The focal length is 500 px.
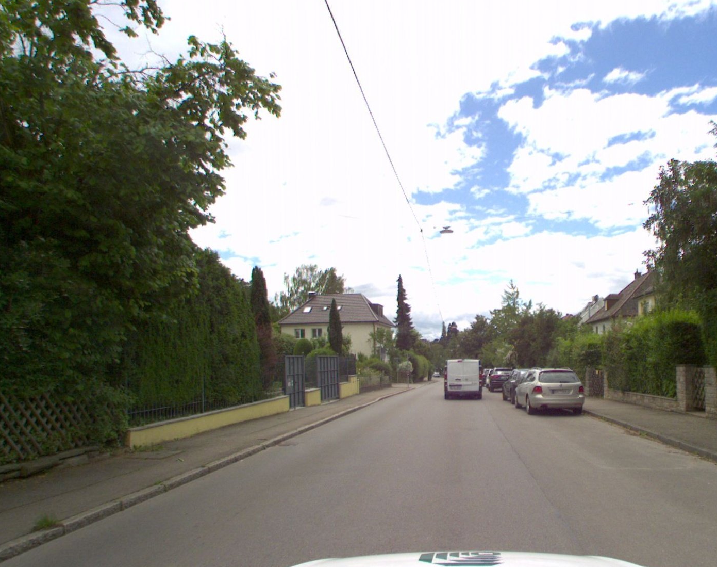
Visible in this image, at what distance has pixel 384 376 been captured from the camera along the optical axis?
38575 millimetres

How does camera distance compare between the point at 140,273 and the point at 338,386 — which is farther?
the point at 338,386

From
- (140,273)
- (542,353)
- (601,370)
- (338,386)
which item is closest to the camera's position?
(140,273)

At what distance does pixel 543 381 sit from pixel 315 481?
379 inches

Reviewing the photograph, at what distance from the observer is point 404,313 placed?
7804 centimetres

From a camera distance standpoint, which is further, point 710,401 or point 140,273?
point 710,401

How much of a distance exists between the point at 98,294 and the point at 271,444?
4467 millimetres

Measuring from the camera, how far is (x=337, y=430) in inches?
505

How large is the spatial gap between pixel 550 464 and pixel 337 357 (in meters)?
18.6

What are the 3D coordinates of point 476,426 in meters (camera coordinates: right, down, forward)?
(2.95, 3.52, 11.89)

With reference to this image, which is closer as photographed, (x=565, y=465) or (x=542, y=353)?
(x=565, y=465)

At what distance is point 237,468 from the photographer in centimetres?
842

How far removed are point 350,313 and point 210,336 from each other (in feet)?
167

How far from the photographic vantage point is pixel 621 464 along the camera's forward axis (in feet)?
21.8

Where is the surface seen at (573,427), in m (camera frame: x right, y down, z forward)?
(5.16, 3.38, 10.94)

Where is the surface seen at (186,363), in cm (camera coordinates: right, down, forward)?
(-367, 182, 1178)

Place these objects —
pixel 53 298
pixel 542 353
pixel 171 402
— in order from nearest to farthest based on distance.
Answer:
pixel 53 298 → pixel 171 402 → pixel 542 353

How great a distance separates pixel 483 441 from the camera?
943 centimetres

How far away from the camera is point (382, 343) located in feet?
189

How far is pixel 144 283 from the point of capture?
868cm

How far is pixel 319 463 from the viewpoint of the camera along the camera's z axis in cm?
814

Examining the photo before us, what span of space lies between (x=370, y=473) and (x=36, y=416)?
5022 millimetres

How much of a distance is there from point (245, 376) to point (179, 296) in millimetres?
4630
